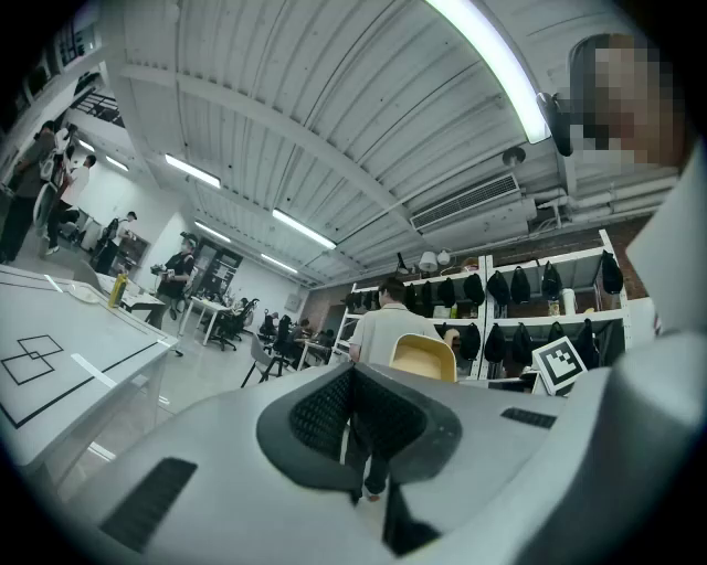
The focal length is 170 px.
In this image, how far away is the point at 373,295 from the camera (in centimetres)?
235.2

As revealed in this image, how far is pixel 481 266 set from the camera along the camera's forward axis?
1.230 metres

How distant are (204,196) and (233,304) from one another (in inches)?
122.30

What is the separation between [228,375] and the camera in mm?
1851

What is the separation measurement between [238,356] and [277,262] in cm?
292.5

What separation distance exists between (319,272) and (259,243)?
219.0 cm

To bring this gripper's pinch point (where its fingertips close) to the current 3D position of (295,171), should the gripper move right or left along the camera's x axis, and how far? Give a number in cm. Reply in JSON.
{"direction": "left", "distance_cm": 82.6}

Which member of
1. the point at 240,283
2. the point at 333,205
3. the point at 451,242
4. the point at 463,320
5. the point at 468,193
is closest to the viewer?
the point at 463,320

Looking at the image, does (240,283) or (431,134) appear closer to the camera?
(431,134)

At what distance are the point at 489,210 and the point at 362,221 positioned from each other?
6.153 feet

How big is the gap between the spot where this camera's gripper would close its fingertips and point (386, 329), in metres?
0.871

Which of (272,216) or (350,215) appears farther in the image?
(272,216)

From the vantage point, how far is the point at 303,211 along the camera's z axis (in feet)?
9.486

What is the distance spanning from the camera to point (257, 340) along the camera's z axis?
1692 mm

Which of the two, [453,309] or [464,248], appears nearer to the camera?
[453,309]

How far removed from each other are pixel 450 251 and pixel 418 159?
42.54 inches

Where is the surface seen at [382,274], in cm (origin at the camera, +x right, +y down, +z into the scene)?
(66.6, -17.2, 358.9)

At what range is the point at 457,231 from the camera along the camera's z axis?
1.823m

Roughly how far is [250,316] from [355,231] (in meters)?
3.763

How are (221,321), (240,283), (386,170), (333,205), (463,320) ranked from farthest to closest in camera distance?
(240,283), (221,321), (333,205), (386,170), (463,320)

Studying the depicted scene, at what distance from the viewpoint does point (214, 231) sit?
149.39 inches

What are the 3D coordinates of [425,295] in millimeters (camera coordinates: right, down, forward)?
(716, 128, 1541)

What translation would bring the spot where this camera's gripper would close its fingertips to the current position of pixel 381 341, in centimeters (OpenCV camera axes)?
(15.9, 28.4, 79.5)

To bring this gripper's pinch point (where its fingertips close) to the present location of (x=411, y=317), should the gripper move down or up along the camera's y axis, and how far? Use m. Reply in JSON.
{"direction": "down", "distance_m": 0.162}

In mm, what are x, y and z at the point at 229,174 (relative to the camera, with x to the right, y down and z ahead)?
(-2192, -1919, 2270)

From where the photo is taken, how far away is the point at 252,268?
5.327 m

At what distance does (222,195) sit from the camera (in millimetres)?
2570
